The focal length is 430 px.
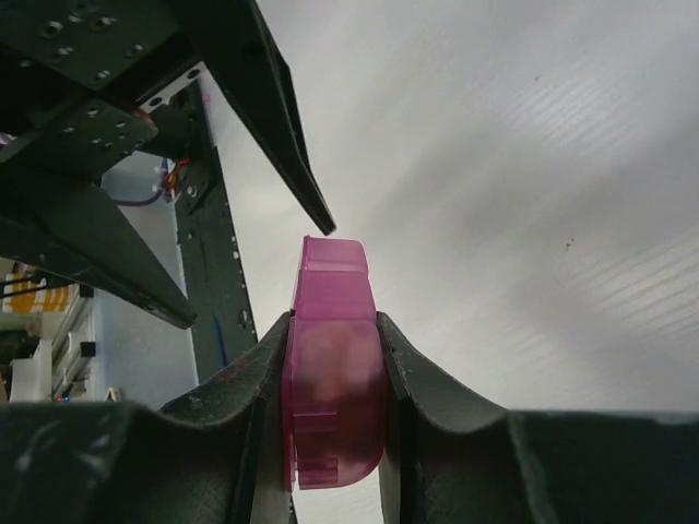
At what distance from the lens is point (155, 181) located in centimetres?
62.7

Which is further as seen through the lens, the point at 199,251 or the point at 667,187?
the point at 199,251

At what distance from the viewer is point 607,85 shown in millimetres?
192

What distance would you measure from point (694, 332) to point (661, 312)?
12 millimetres

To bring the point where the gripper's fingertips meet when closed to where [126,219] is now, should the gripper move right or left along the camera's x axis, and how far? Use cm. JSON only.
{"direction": "left", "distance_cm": 9.8}

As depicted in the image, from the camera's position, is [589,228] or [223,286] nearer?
[589,228]

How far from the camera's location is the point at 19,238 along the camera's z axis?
138mm

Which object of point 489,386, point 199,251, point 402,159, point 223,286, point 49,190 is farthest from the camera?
point 199,251

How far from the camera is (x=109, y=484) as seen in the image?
0.108ft

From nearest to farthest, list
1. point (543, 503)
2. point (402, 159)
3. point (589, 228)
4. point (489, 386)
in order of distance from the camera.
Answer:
point (543, 503) < point (589, 228) < point (489, 386) < point (402, 159)

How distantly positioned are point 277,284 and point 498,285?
20.6cm

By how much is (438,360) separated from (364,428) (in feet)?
0.510

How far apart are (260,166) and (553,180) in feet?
0.928

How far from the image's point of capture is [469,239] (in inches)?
9.37

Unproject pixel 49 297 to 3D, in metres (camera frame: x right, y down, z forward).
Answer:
(-2.605, 0.276, 3.678)

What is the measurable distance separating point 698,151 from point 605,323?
3.03 inches

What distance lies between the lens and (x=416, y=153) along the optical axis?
0.889 ft

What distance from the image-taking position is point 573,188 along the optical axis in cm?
19.9

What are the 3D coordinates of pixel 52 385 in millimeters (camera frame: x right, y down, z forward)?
(-639, 259, 912)

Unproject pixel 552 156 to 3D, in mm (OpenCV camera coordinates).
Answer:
(99, -53, 208)

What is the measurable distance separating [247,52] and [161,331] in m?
0.494

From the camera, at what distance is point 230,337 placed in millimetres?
421

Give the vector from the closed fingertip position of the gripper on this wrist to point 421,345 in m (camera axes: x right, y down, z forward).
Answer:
(0.046, 0.028, 0.107)

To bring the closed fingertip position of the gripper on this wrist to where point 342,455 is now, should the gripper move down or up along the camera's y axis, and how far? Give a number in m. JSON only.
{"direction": "down", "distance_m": 0.025}

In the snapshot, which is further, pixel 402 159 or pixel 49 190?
pixel 402 159

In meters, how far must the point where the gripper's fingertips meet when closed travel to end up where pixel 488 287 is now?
0.110

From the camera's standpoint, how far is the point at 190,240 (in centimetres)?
50.6
